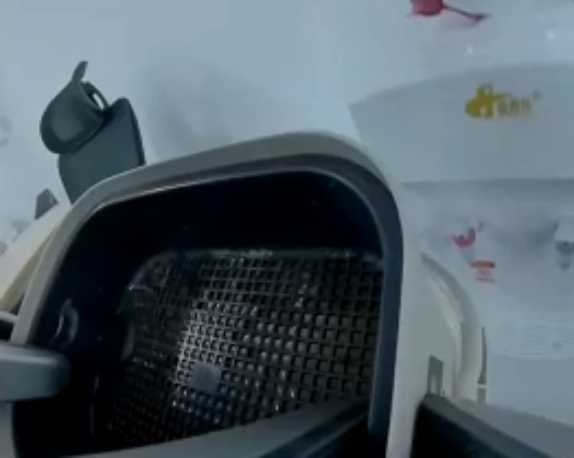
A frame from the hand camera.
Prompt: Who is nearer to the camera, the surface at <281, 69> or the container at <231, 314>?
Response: The container at <231, 314>.

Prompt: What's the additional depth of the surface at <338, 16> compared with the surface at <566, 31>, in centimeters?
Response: 35.0 centimeters.

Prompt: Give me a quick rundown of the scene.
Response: A dark bin-like container with a pale rim and a grid-patterned interior fills the middle of the view. A water dispenser with taps stands on the right, and a dark office-type chair with a headrest is in the background on the left. Parts of the gripper show along the lower edge.

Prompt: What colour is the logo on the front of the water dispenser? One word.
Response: Yellow

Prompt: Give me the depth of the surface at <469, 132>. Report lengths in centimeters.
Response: 25.6 centimeters.

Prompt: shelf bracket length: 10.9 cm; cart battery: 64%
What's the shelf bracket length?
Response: The shelf bracket is 10.9 cm long.

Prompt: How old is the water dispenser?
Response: I can't tell its age from the photo.

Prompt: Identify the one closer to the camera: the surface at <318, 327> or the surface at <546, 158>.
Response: The surface at <318, 327>.

